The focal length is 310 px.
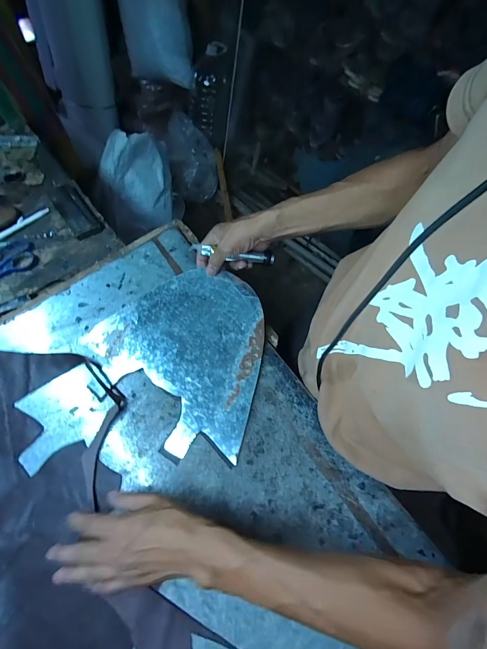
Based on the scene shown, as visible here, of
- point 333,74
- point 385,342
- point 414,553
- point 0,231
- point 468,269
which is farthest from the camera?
point 333,74

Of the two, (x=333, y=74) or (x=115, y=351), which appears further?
(x=333, y=74)

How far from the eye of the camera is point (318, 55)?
4.209ft

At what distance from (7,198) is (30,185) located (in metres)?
0.061

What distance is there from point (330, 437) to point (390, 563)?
144 mm

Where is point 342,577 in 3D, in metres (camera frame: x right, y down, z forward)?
(0.091, 0.233, 0.289)

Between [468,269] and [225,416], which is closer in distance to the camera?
[468,269]

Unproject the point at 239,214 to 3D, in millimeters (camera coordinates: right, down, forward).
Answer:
(-22, -624, 1775)

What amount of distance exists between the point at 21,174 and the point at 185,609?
88.8 centimetres

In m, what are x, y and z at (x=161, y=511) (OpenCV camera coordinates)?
(-0.086, 0.198, 0.331)

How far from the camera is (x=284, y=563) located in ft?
0.977

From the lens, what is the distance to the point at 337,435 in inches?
16.40

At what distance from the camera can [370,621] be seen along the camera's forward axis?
0.880ft

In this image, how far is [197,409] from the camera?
18.52 inches

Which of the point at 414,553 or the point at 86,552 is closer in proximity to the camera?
the point at 86,552

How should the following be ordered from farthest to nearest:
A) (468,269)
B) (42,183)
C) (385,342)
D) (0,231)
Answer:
(42,183)
(0,231)
(385,342)
(468,269)

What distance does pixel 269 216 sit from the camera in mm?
453

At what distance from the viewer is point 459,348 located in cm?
21.1

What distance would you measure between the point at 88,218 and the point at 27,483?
18.90 inches

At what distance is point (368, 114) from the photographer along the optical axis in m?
1.292

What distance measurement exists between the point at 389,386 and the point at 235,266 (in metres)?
0.313

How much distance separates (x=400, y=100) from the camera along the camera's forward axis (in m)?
1.183

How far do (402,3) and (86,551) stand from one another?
1.472 meters
